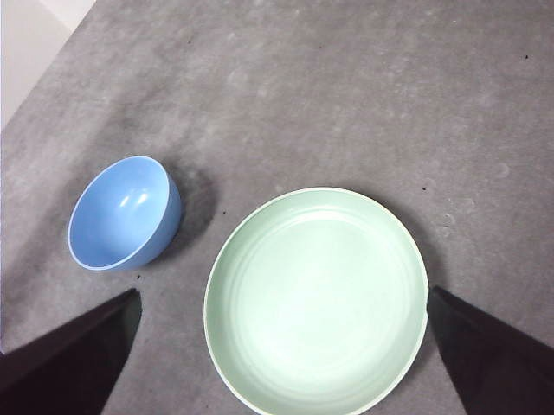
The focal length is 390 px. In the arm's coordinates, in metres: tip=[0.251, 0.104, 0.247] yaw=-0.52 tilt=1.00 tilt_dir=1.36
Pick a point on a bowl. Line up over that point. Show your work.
Bowl: pixel (124, 213)
Going straight down, the gripper lands at: (408, 388)
Error right in the image: about -0.301 m
Error up in the image: about 0.207 m
Image right, in the arm's axes = (cos(yaw), sin(yaw)) = (cos(-0.52), sin(-0.52)) = (0.868, -0.497)
Image up, in the arm's axes = (-sin(yaw), cos(yaw)) = (0.497, 0.868)
Move = error right * image right + error up * image up = -0.301 * (0.868, -0.497) + 0.207 * (0.497, 0.868) = (-0.158, 0.329) m
Target = tip + move = (0.251, 0.104) + (-0.158, 0.329) = (0.093, 0.433) m
Distance to move = sqrt((-0.158)^2 + 0.329^2) = 0.365 m
Lined up to begin with (within 0.02 m)? 0.365 >= 0.02, so no
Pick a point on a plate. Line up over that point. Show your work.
Plate: pixel (316, 298)
Going straight down, the gripper lands at: (408, 388)
Error right in the image: about -0.065 m
Error up in the image: about 0.073 m
Image right, in the arm's axes = (cos(yaw), sin(yaw)) = (cos(-0.52), sin(-0.52)) = (0.868, -0.497)
Image up, in the arm's axes = (-sin(yaw), cos(yaw)) = (0.497, 0.868)
Move = error right * image right + error up * image up = -0.065 * (0.868, -0.497) + 0.073 * (0.497, 0.868) = (-0.020, 0.096) m
Target = tip + move = (0.251, 0.104) + (-0.020, 0.096) = (0.231, 0.200) m
Distance to move = sqrt((-0.020)^2 + 0.096^2) = 0.098 m
Lined up to begin with (within 0.02 m)? 0.098 >= 0.02, so no
